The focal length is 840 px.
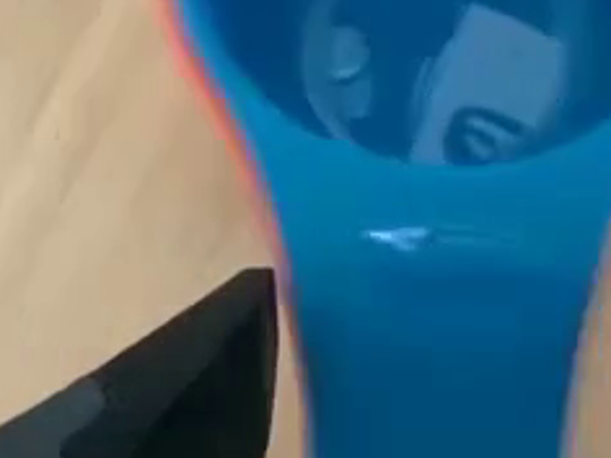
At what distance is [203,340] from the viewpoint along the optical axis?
0.275 feet

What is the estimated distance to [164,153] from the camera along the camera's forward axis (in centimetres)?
18.1

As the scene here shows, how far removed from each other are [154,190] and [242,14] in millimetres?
62

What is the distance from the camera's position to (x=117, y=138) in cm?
18.3

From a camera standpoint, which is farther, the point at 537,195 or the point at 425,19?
the point at 425,19

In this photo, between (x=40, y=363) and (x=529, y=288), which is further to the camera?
(x=40, y=363)

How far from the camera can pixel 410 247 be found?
99 mm

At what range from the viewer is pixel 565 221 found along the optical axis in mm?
98

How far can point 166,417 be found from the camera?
2.71 inches

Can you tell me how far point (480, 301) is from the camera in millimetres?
99

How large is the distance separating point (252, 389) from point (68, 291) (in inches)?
3.76

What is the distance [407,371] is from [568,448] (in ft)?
0.229

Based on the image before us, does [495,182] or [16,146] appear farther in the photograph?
[16,146]

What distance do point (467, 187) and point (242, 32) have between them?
4.7 centimetres

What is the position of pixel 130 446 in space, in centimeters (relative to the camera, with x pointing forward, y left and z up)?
(6.4, 1.2, -1.6)

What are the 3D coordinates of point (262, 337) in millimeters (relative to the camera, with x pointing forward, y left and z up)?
(95, 4, -12)

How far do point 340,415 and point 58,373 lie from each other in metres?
0.086

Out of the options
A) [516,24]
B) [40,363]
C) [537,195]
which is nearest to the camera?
[537,195]

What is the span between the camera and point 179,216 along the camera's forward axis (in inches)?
6.98

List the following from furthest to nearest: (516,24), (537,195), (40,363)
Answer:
(40,363)
(516,24)
(537,195)

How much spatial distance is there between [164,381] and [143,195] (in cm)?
10.9

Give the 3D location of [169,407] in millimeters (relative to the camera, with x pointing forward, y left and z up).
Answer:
(70, 11, -14)

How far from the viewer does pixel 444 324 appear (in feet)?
0.328
